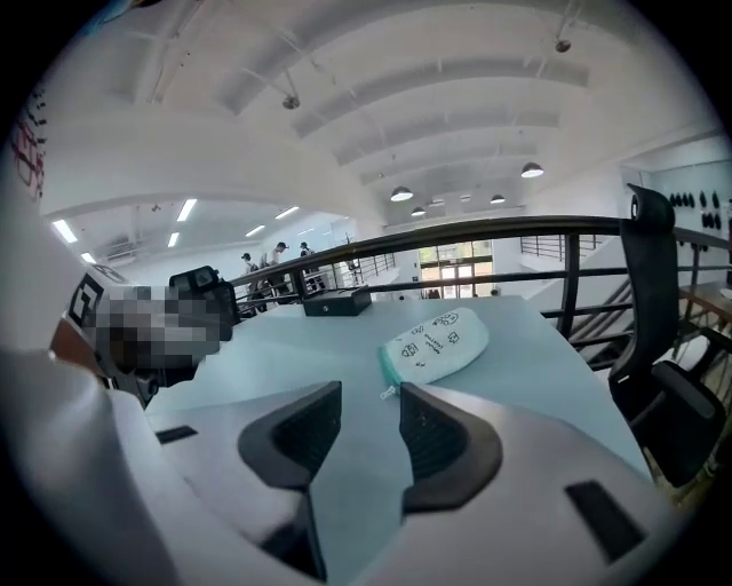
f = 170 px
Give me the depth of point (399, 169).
Looking through the camera, point (399, 169) is about 4.53m away.
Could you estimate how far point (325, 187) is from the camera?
Seen from the camera, point (325, 187) lies at a depth of 3.93m.
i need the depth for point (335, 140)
Measured from the camera, point (335, 140) is 3.17m away.
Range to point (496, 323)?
The distance from the camera to point (496, 323) is 0.37m.
